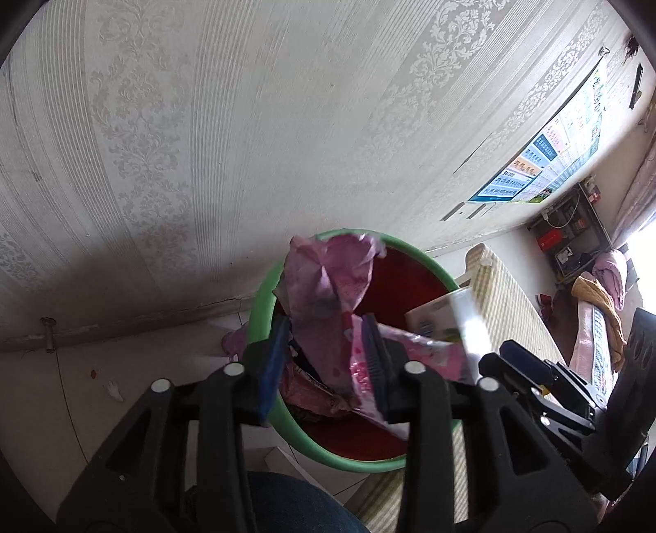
camera-to-surface at [183, 306] distance: 49 cm
depth of the pink wrapper at [328, 287]: 12 cm
closer: the surface at [313, 67] or the surface at [461, 71]: The surface at [313, 67]
camera-to-surface at [432, 121] distance: 27 cm
foreground pick, the surface at [168, 367] vs the surface at [264, 306]: The surface at [264, 306]
Euclidean the pink wrapper at [328, 287]–the surface at [287, 137]: 17 cm
